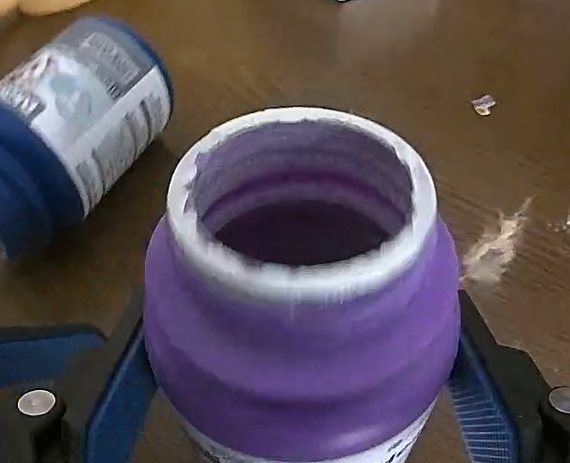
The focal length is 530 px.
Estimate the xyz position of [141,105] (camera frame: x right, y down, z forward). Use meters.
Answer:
(-0.057, -0.048, 0.198)

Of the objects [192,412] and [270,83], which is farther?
[270,83]

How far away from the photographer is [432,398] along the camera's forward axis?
9.3 centimetres

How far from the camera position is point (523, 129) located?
23.3 cm

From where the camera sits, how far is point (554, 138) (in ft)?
0.749

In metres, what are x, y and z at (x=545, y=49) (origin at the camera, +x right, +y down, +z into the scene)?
(0.157, -0.106, 0.275)

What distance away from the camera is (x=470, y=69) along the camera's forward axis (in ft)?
0.871

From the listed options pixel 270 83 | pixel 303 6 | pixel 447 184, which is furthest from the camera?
pixel 303 6

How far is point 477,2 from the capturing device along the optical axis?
314 mm

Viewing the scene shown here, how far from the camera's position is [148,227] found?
0.686 feet

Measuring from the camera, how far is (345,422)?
8.2 centimetres

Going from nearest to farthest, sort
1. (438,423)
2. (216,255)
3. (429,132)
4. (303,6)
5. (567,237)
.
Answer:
(216,255)
(438,423)
(567,237)
(429,132)
(303,6)

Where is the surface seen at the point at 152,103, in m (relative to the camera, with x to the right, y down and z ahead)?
(-0.054, -0.051, 0.203)

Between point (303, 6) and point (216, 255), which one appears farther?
point (303, 6)

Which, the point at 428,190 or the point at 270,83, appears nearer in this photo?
the point at 428,190

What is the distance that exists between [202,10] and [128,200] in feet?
0.542

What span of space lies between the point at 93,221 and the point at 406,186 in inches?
6.42

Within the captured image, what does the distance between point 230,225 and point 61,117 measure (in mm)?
102

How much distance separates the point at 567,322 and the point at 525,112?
0.119 metres

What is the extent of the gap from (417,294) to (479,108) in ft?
0.626

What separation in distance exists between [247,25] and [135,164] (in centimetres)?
12.7

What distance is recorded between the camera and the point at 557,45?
0.915ft

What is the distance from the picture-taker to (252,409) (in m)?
0.081
